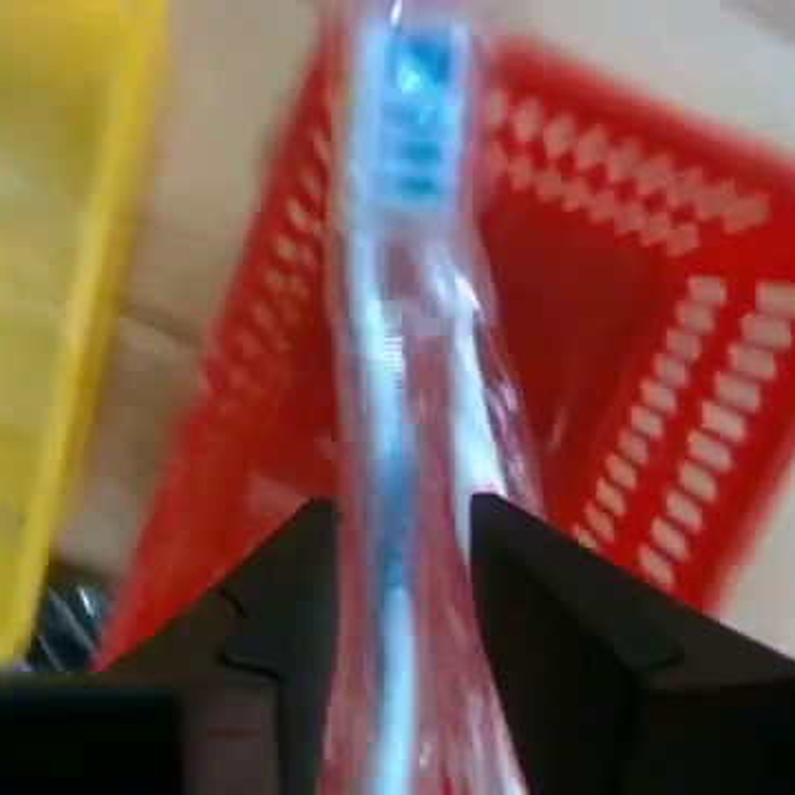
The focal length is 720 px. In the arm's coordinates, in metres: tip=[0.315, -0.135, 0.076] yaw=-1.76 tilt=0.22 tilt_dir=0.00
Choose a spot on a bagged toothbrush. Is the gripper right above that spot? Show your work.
Bagged toothbrush: at (403, 332)
Where the gripper would land: (397, 422)
Error right in the image ≈ -0.001 m
Error up in the image ≈ 0.027 m
Image right, in the arm's axes = (cos(yaw), sin(yaw)) = (cos(-1.76), sin(-1.76)) = (-0.188, -0.982)
Image up, in the arm's axes = (-sin(yaw), cos(yaw)) = (0.982, -0.188)
Move = error right × image right + error up × image up = -0.001 × (-0.188, -0.982) + 0.027 × (0.982, -0.188) = (0.027, -0.004) m
Target = tip + move = (0.315, -0.135) + (0.027, -0.004) = (0.342, -0.139) m
Length of the move = √(0.027² + (-0.004)²) = 0.027 m
Lined up (within 0.02 m)? 0.027 ≥ 0.02, so no
